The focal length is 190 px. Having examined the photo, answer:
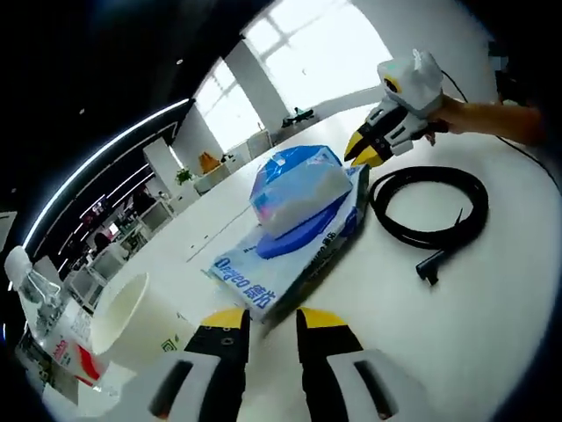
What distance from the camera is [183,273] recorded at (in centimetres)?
27.5

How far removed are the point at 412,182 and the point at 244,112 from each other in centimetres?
378.0

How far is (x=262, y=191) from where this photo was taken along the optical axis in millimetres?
184

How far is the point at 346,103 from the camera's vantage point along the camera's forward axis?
1.834 meters

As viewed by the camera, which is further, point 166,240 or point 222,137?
point 222,137

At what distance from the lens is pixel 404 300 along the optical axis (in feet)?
0.300

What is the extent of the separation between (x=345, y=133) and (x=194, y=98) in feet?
16.448

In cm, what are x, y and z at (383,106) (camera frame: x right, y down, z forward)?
(15.4, -17.0, 19.8)

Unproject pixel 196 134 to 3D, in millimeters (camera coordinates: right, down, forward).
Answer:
(-2369, -2633, 4651)

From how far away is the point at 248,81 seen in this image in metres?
2.509

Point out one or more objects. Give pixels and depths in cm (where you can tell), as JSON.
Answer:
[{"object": "flat white-and-blue tissue pack", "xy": [293, 264], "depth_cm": 15.0}, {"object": "white table", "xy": [457, 335]}, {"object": "coiled black cable", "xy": [429, 210]}, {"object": "soft blue tissue pack", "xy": [293, 187], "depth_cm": 18.1}, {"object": "plastic bottle", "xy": [21, 286]}, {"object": "white paper cup", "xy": [132, 316], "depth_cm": 6.6}]

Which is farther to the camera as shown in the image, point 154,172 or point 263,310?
point 154,172

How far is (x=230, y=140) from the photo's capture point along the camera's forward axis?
13.455 feet

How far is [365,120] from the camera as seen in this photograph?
0.223 meters

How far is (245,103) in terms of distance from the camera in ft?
9.830

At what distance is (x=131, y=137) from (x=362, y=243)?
17.771 ft

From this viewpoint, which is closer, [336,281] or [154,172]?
[336,281]

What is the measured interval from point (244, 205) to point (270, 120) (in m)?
3.037
